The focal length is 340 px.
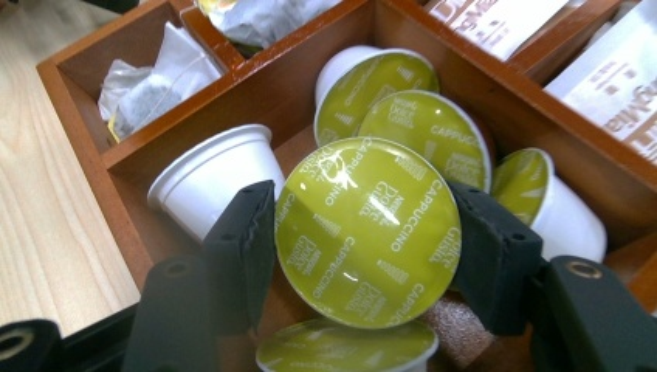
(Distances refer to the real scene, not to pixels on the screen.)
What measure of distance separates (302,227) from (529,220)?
0.062 meters

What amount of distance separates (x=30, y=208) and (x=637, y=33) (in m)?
0.271

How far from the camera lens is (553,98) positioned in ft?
0.340

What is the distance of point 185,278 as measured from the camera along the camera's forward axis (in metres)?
0.063

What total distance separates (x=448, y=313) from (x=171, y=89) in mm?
146

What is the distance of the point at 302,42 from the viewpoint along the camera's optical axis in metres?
0.129

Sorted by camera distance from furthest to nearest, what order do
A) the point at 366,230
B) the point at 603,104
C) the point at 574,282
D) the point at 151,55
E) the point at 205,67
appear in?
the point at 151,55, the point at 205,67, the point at 603,104, the point at 366,230, the point at 574,282

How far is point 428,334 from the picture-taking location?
3.21 inches

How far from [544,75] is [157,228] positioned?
0.479ft

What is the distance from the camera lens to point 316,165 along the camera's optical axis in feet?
0.293

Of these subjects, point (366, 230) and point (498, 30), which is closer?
point (366, 230)

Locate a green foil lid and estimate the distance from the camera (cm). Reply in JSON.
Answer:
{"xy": [368, 230], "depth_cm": 8.4}

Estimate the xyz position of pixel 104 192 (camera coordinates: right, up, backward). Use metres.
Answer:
(-0.073, -0.002, -0.109)

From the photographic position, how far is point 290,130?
0.529 feet

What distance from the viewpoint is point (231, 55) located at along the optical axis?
5.05 inches

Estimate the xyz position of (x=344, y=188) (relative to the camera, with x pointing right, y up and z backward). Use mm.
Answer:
(4, -1, -86)

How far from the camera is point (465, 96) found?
0.407 feet

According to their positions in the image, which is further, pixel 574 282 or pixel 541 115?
pixel 541 115
